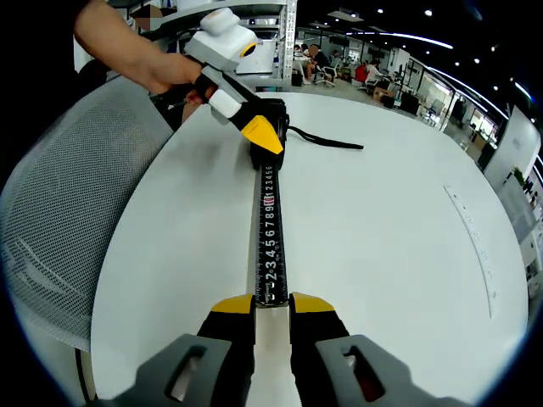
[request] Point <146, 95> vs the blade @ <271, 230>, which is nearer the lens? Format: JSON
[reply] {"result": "blade @ <271, 230>"}
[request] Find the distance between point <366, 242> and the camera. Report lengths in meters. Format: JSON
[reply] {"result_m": 0.173}
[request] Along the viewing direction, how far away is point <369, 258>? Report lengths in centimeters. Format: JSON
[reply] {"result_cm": 16.2}
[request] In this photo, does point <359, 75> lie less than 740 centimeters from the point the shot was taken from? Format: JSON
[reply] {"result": true}
